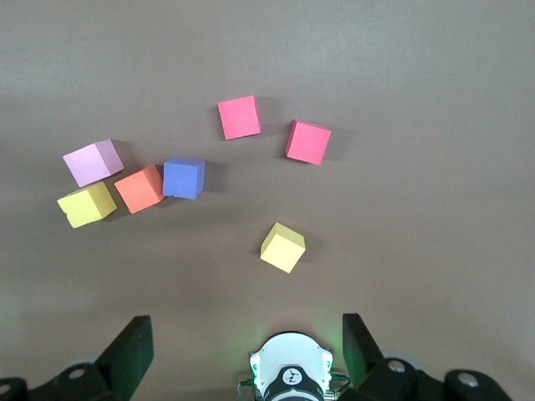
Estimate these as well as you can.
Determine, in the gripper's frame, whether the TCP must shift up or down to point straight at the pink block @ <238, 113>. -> For pointing at the pink block @ <238, 113>, the required vertical shift in the end effector's frame is up.
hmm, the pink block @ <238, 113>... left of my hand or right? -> I'd say left.
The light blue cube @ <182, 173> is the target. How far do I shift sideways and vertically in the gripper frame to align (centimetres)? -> It's 13.4 cm to the left and 6.3 cm up.
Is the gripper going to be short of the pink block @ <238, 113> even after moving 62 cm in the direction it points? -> No
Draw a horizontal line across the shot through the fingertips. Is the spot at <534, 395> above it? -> No.
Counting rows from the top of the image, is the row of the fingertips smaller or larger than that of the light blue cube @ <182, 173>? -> The row number is larger for the fingertips.
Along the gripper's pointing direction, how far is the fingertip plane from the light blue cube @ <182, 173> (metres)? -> Something like 0.402 m.
